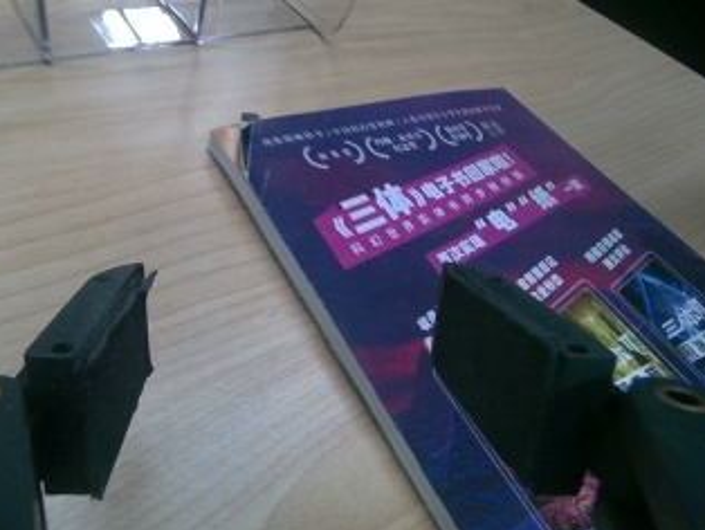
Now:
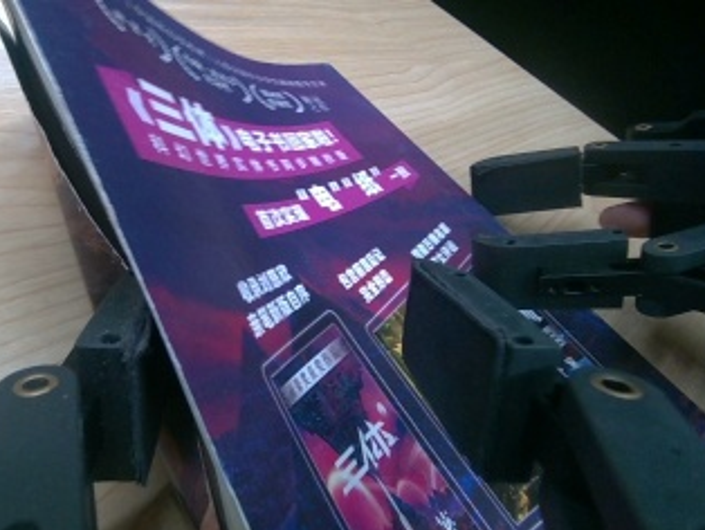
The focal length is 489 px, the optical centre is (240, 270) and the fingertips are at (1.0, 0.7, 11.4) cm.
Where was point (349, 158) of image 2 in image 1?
[525, 176]
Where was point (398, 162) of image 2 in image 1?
[572, 176]
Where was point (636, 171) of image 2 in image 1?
out of view
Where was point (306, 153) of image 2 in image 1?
[485, 181]
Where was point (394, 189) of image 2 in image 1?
[568, 201]
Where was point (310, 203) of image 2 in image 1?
[488, 229]
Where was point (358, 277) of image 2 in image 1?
[528, 284]
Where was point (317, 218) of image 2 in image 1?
[493, 242]
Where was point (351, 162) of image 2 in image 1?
[527, 180]
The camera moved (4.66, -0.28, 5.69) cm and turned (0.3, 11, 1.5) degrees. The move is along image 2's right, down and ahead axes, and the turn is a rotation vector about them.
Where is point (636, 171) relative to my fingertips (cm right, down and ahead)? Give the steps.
Same point in image 1: out of view, so can't triangulate
Depth ~ 17.7 cm
Right of the camera ~ 14.5 cm
Down from the camera ~ -3.6 cm
From the fingertips = (right, down, depth) - fingertips = (14.5, -3.6, 17.7) - (1.0, 0.7, 11.4) = (13.5, -4.3, 6.3) cm
Would closing now pinch that exact spot? no
